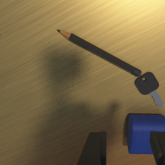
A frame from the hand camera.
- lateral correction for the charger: Right.
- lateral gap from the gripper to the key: 30 mm right.
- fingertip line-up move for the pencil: 17 mm left, then 26 mm up.
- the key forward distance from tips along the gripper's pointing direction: 86 mm.
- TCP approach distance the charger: 65 mm.
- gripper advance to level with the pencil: 81 mm.
